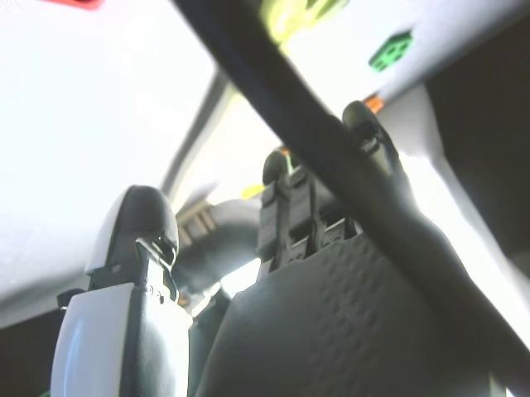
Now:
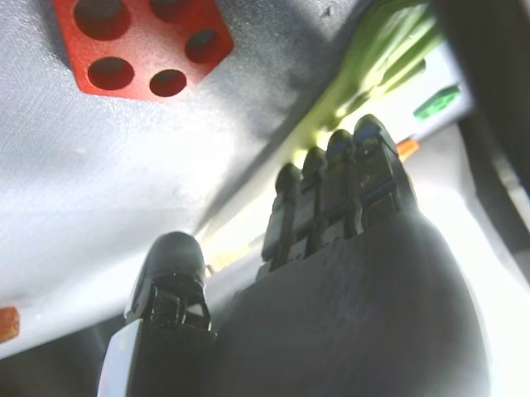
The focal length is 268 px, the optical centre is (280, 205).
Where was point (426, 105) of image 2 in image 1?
[380, 52]
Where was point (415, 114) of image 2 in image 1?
[370, 63]
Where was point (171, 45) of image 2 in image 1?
out of view
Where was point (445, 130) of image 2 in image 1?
[412, 91]
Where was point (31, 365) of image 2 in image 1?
[13, 339]
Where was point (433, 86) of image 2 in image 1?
[382, 29]
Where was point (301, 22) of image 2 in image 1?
out of view
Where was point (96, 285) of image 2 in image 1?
[67, 245]
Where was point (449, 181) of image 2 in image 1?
[416, 142]
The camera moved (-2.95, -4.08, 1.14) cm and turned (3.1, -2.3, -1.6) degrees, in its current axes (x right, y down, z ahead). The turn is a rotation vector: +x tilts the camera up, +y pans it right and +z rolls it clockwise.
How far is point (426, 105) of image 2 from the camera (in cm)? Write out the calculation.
Same point in image 1: (380, 52)
Lens distortion: small
With the camera's turn undone = (380, 52) rotated by (-3.1, 2.3, 1.6) degrees = (393, 71)
Shift in y = 71 - 105 = -34 px
Pixels from centre = 71 - 205 = -134 px
Depth = (focal length * move down - pixels from centre * move ahead) / shift = (268 * (-4.08) - (-134) * 1.14) / (-34) = (-1093.44 - (-152.76)) / (-34) = -940.68 / (-34) = 27.7 cm
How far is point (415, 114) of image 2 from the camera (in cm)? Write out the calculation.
Same point in image 1: (370, 63)
Lens distortion: small
With the camera's turn undone = (370, 63) rotated by (-3.1, 2.3, 1.6) degrees = (383, 82)
Shift in x = 383 - 415 = -32 px
Pixels from centre = 383 - 280 = 103 px
Depth = (focal length * move right - pixels from centre * move ahead) / shift = (268 * (-2.95) - 103 * 1.14) / (-32) = (-790.6 - 117.42) / (-32) = -908.02 / (-32) = 28.4 cm
